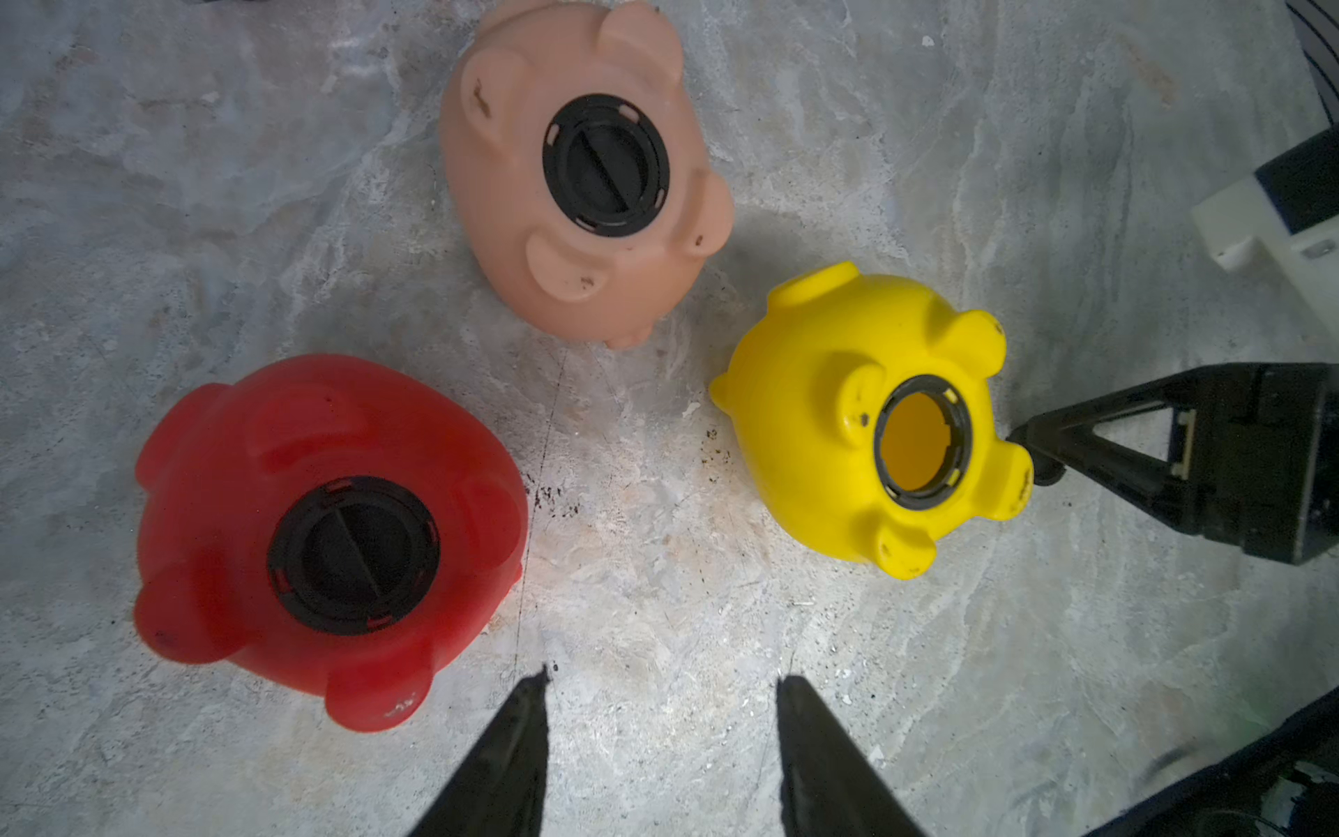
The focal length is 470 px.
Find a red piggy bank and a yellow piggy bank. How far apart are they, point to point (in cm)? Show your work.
Red piggy bank: pixel (332, 530), depth ≈ 14.0 cm
Yellow piggy bank: pixel (853, 396), depth ≈ 15.6 cm
Offset in the image plane ≈ 16.7 cm
Depth offset = 15.6 − 14.0 = 1.6 cm
Distance = √(offset in the image plane² + depth offset²) = √(16.7² + 1.6²) = 16.8 cm
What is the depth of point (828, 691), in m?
0.25
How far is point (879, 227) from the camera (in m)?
0.28
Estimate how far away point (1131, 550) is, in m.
0.29
